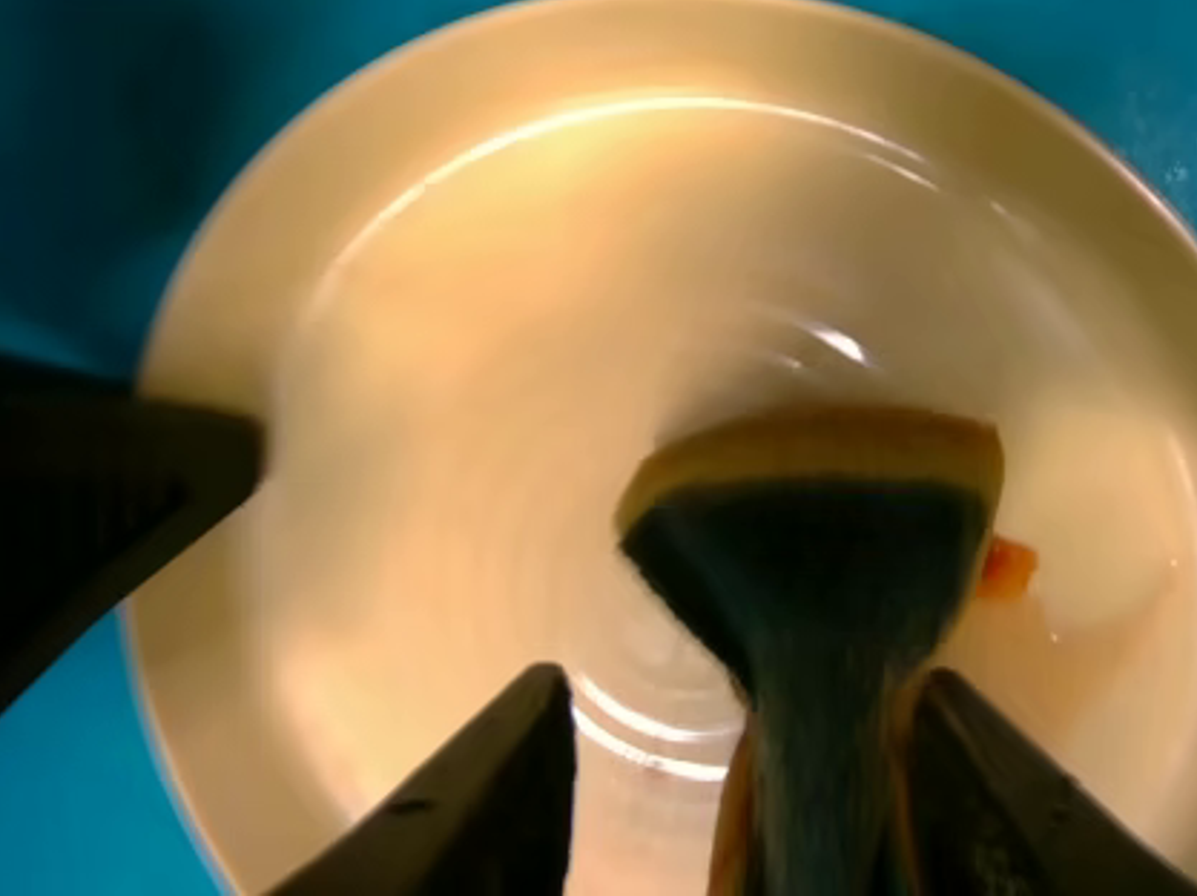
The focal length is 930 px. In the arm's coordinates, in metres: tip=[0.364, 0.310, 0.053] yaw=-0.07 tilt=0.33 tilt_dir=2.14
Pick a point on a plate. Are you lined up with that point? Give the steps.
Plate: at (463, 294)
Going straight down, the gripper lands at: (805, 543)
Gap right in the picture ≈ -0.058 m
Gap up in the picture ≈ 0.037 m
Picture right, in the arm's axes = (cos(yaw), sin(yaw)) = (cos(-0.07), sin(-0.07)) = (0.998, -0.070)
Picture up, in the arm's axes = (-sin(yaw), cos(yaw)) = (0.070, 0.998)
Move = gap right × picture right + gap up × picture up = -0.058 × (0.998, -0.070) + 0.037 × (0.070, 0.998) = (-0.055, 0.041) m
Target = tip + move = (0.364, 0.310) + (-0.055, 0.041) = (0.309, 0.351) m
Length of the move = √((-0.055)² + 0.041²) = 0.069 m
Lined up (within 0.02 m)? 0.069 ≥ 0.02, so no
